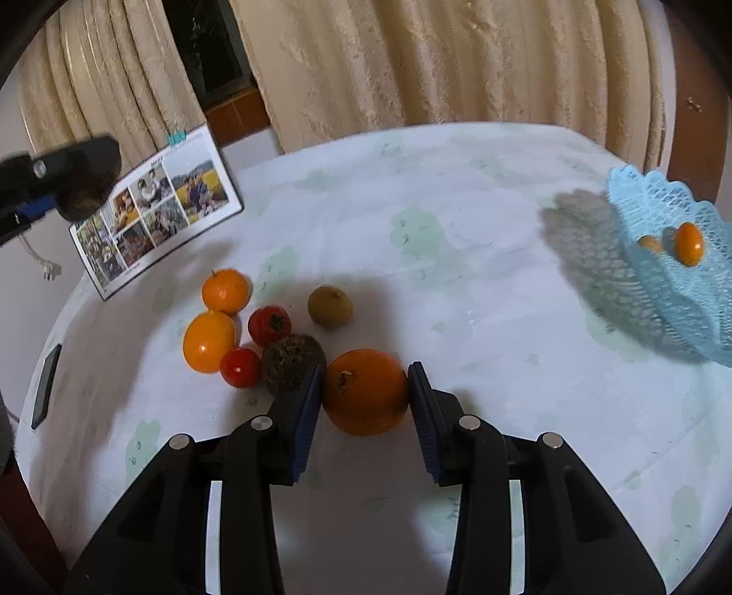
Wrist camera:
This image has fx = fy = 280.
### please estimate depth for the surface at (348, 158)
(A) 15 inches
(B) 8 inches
A

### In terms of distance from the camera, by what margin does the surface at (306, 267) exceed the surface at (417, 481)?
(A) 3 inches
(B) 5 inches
B

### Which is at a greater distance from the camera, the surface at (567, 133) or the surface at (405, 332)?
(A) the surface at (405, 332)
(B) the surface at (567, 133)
B

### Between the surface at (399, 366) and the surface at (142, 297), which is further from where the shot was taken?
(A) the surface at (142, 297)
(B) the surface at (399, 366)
A

